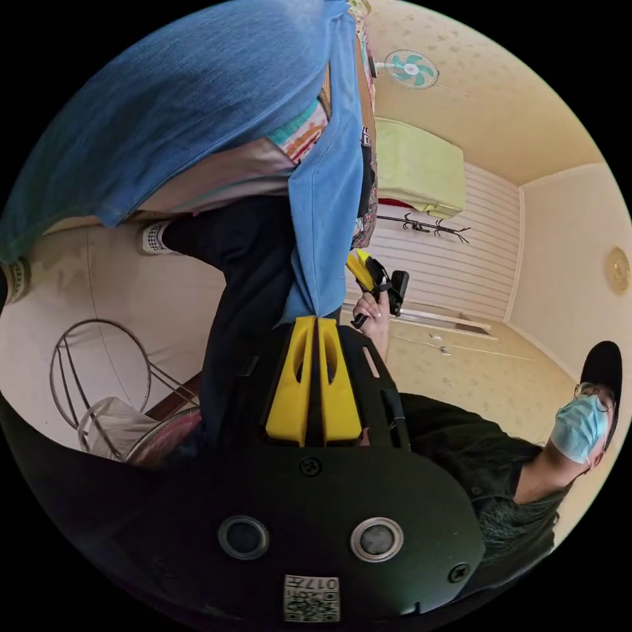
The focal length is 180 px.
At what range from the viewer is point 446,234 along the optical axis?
226.0 cm

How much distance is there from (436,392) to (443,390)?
0.063 meters

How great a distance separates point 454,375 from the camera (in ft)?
3.499

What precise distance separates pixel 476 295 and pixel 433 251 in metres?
1.120

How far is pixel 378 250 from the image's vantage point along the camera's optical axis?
2.662m

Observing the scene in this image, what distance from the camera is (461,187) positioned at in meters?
1.643

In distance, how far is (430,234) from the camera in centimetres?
232.2

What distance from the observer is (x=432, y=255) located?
2.454 m

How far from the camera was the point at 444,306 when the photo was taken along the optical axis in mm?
2720

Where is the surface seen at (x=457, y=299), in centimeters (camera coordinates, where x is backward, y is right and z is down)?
(-261.0, 233.9, -41.5)

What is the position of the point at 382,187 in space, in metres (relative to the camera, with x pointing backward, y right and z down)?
(-1.843, 0.772, -1.659)

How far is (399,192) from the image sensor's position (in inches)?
74.01

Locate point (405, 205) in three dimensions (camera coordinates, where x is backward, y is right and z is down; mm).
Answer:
(-2174, 1230, -1693)

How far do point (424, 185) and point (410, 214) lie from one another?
531mm

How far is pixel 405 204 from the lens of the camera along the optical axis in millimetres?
2165

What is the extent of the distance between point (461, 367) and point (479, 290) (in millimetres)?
2294

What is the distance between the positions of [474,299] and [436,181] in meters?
2.029
